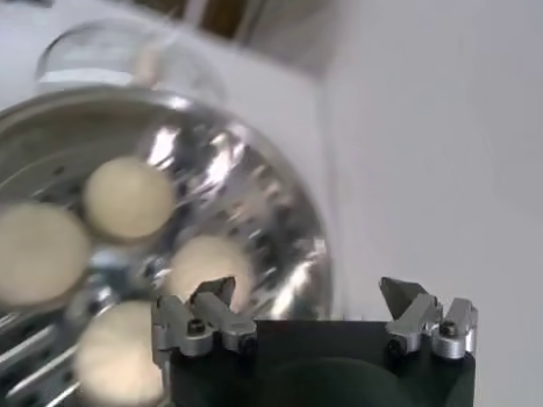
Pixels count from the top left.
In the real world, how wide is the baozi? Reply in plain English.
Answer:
The real width of the baozi is roughly 7.5 cm.
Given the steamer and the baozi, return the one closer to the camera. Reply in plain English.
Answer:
Looking at the steamer and the baozi, the camera sits closer to the baozi.
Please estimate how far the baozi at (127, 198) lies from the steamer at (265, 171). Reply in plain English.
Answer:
The distance separating the baozi and the steamer is roughly 13.1 cm.
